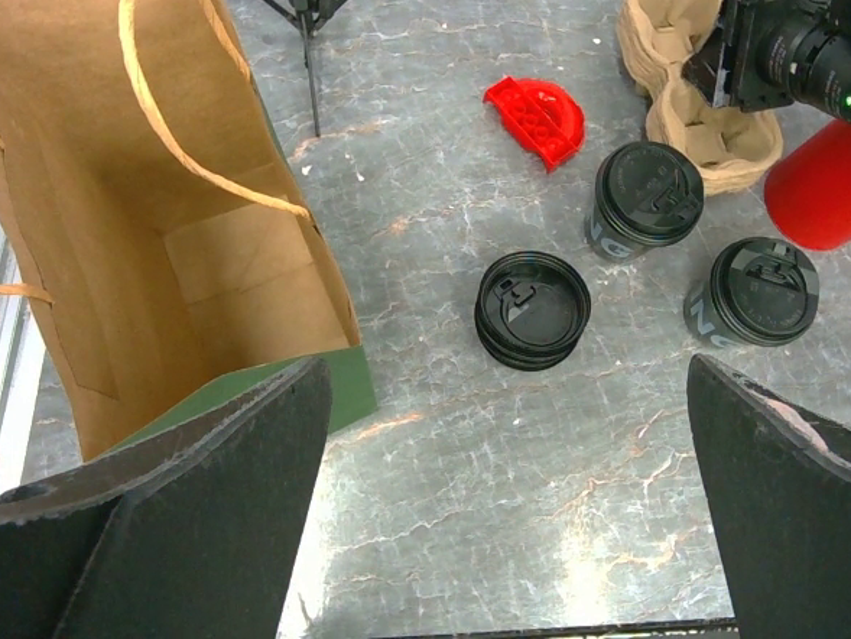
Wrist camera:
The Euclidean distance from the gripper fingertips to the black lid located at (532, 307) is 368 mm.
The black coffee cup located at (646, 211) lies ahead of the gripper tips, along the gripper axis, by 279 mm.
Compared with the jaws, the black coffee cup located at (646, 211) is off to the right.
